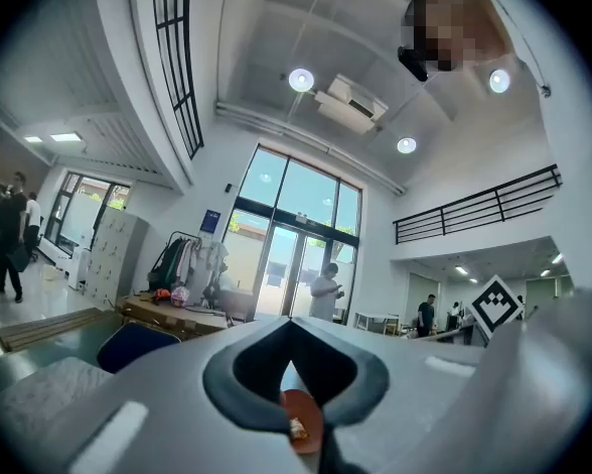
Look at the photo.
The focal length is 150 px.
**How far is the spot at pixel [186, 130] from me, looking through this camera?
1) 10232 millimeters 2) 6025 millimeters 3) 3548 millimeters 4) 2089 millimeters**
4

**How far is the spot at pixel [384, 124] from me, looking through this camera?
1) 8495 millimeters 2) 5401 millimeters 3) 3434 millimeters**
3

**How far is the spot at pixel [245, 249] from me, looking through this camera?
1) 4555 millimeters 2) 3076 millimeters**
2

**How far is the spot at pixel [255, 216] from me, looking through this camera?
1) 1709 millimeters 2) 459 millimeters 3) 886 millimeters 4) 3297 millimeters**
4

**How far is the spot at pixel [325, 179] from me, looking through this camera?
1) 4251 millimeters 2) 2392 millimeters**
1

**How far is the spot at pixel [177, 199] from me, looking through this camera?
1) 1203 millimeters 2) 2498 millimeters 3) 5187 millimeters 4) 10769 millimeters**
2

